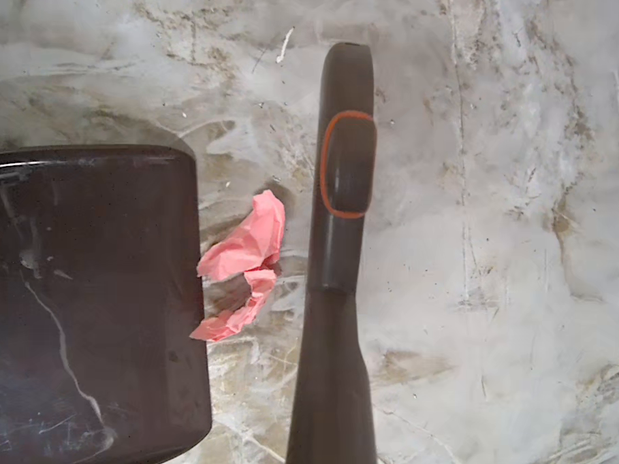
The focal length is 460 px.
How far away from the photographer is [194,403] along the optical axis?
250 millimetres

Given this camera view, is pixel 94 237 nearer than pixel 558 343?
Yes

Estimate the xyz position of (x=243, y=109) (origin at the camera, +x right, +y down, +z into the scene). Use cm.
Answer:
(-3.6, -6.2, 25.9)

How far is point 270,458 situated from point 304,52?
0.23 metres

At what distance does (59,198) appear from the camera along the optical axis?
210 mm

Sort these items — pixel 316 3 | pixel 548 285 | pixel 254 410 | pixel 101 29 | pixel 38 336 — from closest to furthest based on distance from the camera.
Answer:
pixel 38 336 < pixel 101 29 < pixel 316 3 < pixel 254 410 < pixel 548 285

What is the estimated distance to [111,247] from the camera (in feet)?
0.72

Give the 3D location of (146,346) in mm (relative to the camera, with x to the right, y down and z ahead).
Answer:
(-83, 55, 233)

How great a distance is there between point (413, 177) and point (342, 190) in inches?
6.14

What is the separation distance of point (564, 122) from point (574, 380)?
0.592 feet

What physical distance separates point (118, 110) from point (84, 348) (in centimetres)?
11.4

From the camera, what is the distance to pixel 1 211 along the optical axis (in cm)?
20.3

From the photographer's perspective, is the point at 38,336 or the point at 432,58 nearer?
the point at 38,336

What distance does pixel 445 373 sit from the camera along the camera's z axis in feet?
1.02

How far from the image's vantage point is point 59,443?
22.6cm

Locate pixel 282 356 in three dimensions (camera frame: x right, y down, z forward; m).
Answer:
(-0.016, 0.074, 0.284)

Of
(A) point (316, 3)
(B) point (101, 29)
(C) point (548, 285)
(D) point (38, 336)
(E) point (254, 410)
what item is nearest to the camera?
(D) point (38, 336)

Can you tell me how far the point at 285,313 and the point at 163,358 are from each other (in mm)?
76

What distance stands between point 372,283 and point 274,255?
0.07 meters

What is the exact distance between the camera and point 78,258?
0.709 ft

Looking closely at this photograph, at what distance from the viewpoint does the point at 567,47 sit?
0.974 feet

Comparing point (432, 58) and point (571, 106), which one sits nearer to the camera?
point (432, 58)

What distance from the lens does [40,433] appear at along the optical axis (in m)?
0.22
